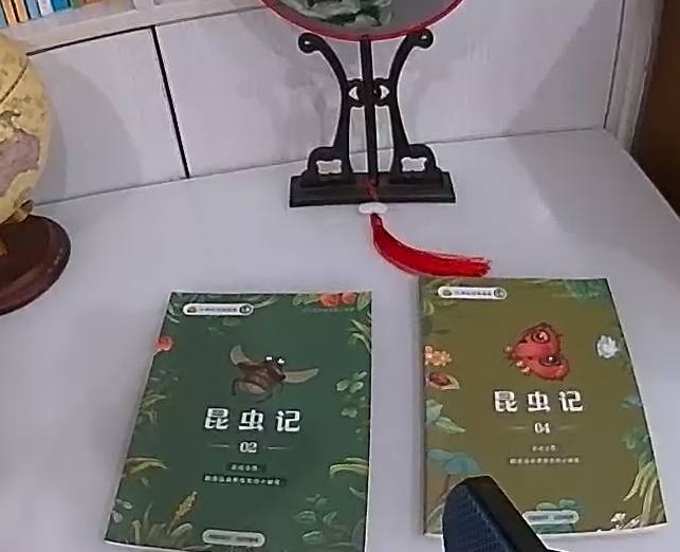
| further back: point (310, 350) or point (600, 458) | point (310, 350) |
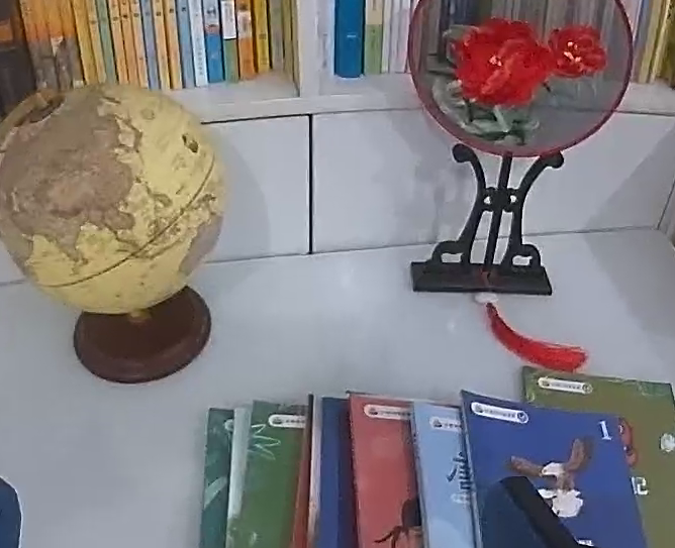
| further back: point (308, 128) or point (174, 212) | point (308, 128) |
